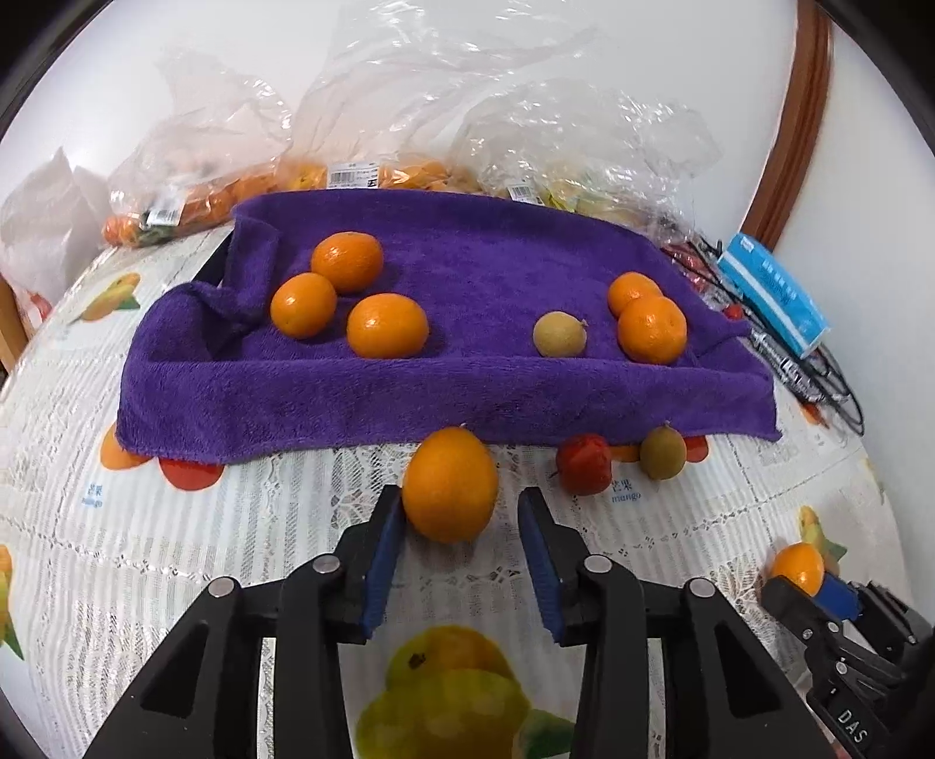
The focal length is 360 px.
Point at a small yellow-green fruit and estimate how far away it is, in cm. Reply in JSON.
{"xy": [557, 334], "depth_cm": 16.8}
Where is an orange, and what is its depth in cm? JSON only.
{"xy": [450, 484], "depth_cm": 10.4}
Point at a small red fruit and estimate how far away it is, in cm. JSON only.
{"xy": [584, 463], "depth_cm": 12.9}
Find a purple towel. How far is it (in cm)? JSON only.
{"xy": [467, 373], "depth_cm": 12.3}
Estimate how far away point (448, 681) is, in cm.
8.8
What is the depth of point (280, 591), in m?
0.069
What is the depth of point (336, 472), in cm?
13.0
